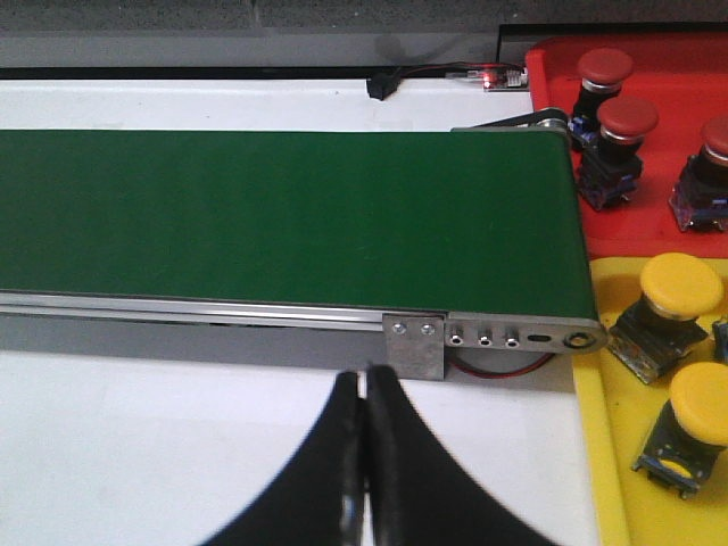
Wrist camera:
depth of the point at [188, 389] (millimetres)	362
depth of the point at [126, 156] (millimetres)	404
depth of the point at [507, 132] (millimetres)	380
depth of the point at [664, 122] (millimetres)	475
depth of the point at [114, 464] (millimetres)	335
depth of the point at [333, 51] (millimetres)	552
